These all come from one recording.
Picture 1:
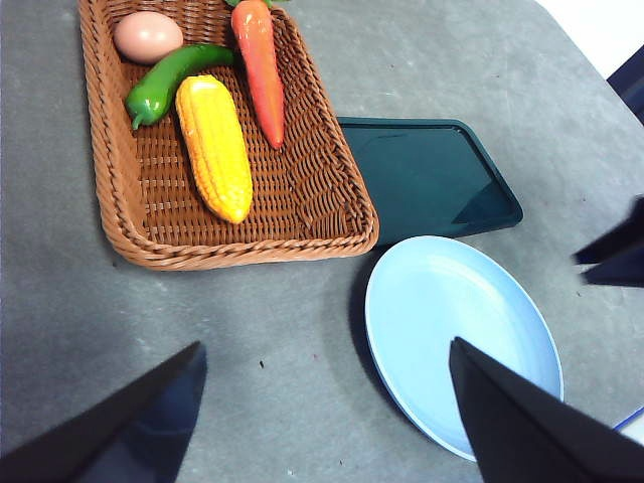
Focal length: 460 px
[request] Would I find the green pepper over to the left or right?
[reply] left
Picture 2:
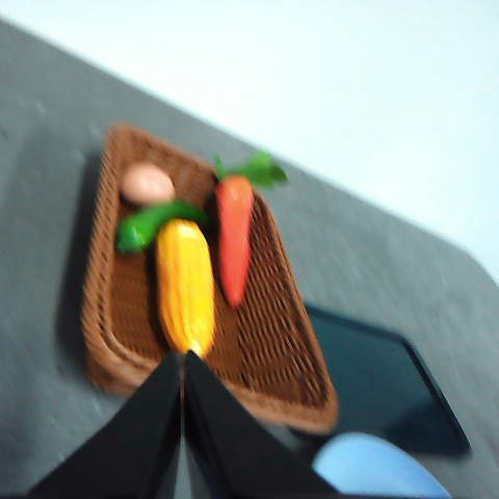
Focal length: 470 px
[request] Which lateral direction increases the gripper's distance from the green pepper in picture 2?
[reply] right
